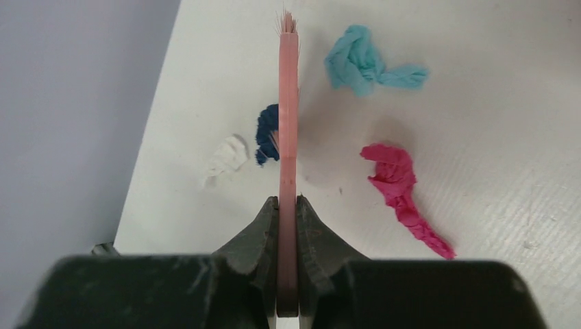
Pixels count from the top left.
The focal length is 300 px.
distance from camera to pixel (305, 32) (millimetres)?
About 272 millimetres.
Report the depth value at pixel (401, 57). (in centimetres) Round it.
About 23 centimetres.
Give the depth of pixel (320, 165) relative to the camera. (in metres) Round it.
About 0.27 metres.
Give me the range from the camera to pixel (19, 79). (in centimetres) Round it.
About 32 centimetres.
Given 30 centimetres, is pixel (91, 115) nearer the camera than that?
No.
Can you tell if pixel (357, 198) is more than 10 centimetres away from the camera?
Yes.
